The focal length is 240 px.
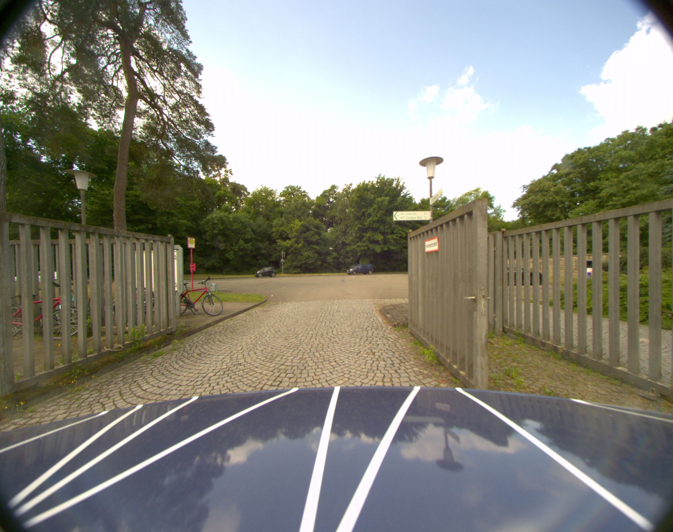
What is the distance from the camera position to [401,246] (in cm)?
4452

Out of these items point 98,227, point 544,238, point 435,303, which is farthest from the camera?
point 98,227

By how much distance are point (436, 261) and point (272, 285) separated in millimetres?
19727

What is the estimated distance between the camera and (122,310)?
13.8ft

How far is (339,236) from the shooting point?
5115 cm

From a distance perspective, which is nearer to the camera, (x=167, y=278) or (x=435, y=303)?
(x=435, y=303)

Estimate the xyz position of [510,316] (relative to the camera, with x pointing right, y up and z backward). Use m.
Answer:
(3.53, -0.98, -4.84)

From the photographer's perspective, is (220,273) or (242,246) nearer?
(242,246)

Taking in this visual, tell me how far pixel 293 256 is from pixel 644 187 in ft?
147

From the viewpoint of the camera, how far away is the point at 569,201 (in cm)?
4230

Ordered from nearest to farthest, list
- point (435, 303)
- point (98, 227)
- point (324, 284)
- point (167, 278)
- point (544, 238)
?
point (435, 303) < point (544, 238) < point (167, 278) < point (324, 284) < point (98, 227)

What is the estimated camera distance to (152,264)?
4.80 metres

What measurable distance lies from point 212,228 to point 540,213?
177ft

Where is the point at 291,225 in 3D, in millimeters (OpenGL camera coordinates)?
(-9033, 8343, -46173)

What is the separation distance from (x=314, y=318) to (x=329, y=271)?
4049 centimetres

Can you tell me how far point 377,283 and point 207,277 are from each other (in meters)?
25.3

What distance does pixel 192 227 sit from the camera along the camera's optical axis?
38352mm

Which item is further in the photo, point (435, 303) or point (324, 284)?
point (324, 284)

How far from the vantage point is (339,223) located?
57.8 m

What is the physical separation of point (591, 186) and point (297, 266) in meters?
47.0

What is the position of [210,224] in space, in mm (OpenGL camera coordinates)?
(-19815, 6886, -36736)

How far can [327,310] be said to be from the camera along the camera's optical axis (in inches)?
366

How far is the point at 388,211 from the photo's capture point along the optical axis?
45.1 m
